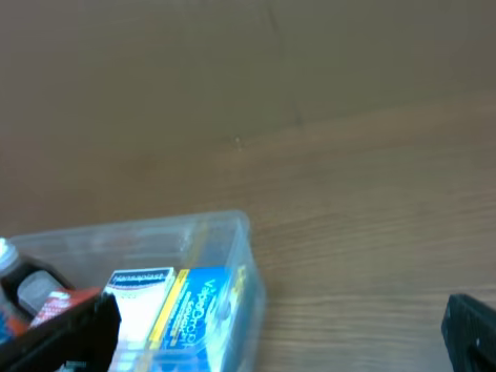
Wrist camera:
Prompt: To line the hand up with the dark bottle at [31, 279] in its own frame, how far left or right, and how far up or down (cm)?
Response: left: 28.1, down: 18.3

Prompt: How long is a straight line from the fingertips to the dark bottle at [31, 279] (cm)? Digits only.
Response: 40.8

